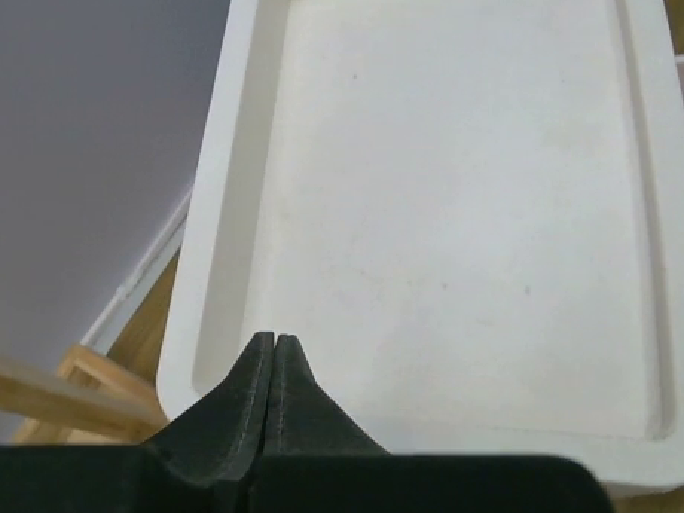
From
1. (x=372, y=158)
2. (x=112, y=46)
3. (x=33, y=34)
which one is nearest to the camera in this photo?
(x=372, y=158)

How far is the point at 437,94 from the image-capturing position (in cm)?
28.6

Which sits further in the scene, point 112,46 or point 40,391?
point 112,46

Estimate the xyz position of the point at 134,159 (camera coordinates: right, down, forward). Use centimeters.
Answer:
(-19.3, -9.0, 53.1)

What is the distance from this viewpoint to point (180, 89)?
552mm

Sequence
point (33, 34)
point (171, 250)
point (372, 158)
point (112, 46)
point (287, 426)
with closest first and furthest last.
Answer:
1. point (287, 426)
2. point (372, 158)
3. point (33, 34)
4. point (112, 46)
5. point (171, 250)

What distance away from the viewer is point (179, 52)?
0.534m

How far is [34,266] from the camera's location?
473 mm

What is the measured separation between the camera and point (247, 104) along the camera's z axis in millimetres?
280

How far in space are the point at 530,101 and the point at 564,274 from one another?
0.281 ft

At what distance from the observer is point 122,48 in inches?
18.69

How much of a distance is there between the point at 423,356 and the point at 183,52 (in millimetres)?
420

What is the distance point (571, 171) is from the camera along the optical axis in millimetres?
255

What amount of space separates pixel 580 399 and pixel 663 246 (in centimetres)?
6.5

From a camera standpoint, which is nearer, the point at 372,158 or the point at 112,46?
the point at 372,158

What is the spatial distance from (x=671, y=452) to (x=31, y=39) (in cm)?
44.6

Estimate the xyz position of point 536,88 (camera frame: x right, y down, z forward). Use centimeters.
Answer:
(8.9, -7.7, 27.6)

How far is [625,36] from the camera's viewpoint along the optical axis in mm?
267

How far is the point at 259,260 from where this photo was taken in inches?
10.53

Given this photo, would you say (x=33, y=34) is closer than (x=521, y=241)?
No

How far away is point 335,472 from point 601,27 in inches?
11.71

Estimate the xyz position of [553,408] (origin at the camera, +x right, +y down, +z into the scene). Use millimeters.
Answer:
(78, 56, 218)

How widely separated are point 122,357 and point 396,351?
1.249 ft
